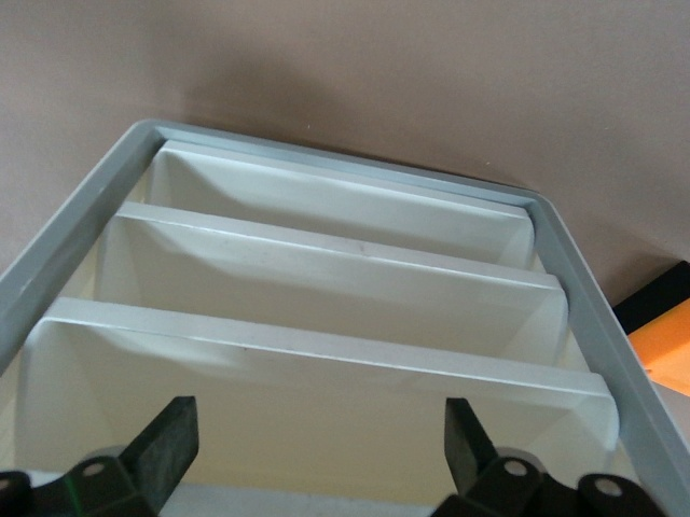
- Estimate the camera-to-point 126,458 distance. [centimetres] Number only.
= 11.2
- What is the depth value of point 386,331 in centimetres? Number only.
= 26.5
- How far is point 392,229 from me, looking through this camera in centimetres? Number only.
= 29.6
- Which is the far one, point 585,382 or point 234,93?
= point 234,93
